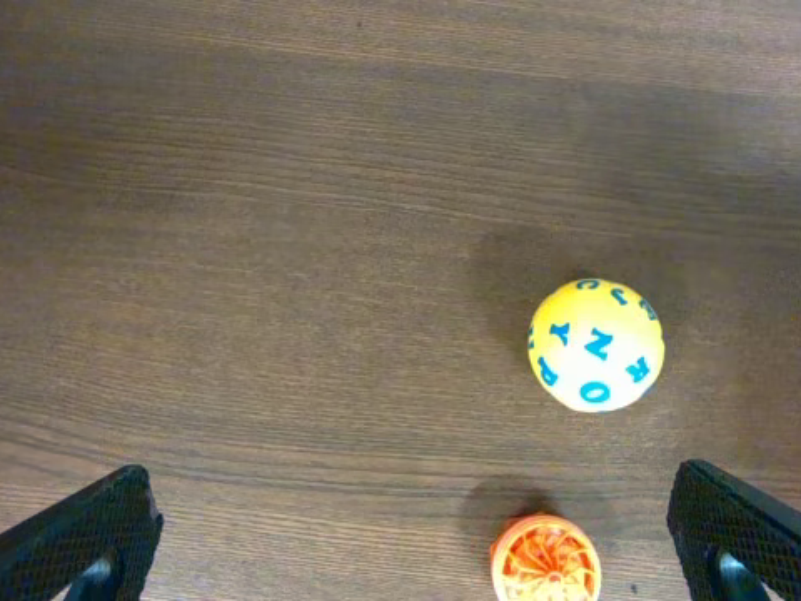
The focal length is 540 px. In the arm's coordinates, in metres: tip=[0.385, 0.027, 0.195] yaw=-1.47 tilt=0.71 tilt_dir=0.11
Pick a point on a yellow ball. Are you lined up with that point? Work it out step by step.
Yellow ball: at (596, 348)
Spot straight below the gripper: (418, 460)
Error right in the picture ≈ 0.080 m
Error up in the picture ≈ 0.051 m
Picture right, in the arm's axes = (cos(yaw), sin(yaw)) = (cos(-1.47), sin(-1.47)) = (0.101, -0.995)
Picture up, in the arm's axes = (-sin(yaw), cos(yaw)) = (0.995, 0.101)
Move = error right × picture right + error up × picture up = 0.080 × (0.101, -0.995) + 0.051 × (0.995, 0.101) = (0.059, -0.074) m
Target = tip + move = (0.385, 0.027) + (0.059, -0.074) = (0.444, -0.047) m
Distance to move = √(0.059² + (-0.074)²) = 0.095 m
Lined up (within 0.02 m)? 0.095 ≥ 0.02, so no
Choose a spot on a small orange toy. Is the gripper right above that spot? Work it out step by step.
Small orange toy: at (544, 560)
Spot straight below the gripper: (418, 460)
Error right in the picture ≈ 0.061 m
Error up in the picture ≈ -0.045 m
Picture right, in the arm's axes = (cos(yaw), sin(yaw)) = (cos(-1.47), sin(-1.47)) = (0.101, -0.995)
Picture up, in the arm's axes = (-sin(yaw), cos(yaw)) = (0.995, 0.101)
Move = error right × picture right + error up × picture up = 0.061 × (0.101, -0.995) + (-0.045) × (0.995, 0.101) = (-0.039, -0.065) m
Target = tip + move = (0.385, 0.027) + (-0.039, -0.065) = (0.346, -0.038) m
Distance to move = √((-0.039)² + (-0.065)²) = 0.076 m
Lined up (within 0.02 m)? 0.076 ≥ 0.02, so no
